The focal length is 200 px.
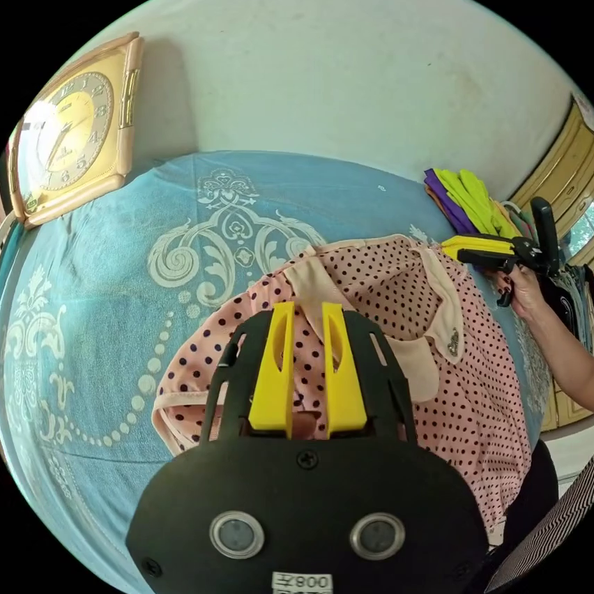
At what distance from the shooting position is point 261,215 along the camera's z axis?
30.0 centimetres

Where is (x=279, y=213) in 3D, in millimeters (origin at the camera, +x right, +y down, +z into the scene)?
(-31, -139, 311)

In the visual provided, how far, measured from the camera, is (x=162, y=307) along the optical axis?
197 millimetres

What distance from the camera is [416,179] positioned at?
1.944ft

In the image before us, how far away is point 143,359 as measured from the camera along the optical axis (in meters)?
0.17

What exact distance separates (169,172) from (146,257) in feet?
0.77

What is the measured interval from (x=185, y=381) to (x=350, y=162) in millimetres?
654

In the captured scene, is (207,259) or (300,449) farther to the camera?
(207,259)

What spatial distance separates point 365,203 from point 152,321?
0.45 m

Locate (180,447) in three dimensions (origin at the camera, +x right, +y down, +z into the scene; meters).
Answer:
(-0.111, 0.135, 0.128)

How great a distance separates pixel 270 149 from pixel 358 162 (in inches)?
10.70

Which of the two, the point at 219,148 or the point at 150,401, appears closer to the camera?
the point at 150,401

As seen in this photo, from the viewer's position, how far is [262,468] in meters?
0.04

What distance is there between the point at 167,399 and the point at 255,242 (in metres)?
0.22

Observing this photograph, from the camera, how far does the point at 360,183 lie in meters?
0.44

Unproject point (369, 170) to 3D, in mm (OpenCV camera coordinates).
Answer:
(217, -396, 510)

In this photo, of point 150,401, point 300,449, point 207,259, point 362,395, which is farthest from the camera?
point 207,259

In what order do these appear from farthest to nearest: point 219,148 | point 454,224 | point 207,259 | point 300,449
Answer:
point 454,224
point 219,148
point 207,259
point 300,449

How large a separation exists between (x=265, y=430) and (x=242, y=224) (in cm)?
28.3

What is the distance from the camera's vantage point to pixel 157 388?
6.11 inches

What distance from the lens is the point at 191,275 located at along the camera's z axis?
0.734 ft

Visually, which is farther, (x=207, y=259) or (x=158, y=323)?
(x=207, y=259)

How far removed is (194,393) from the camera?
141 millimetres
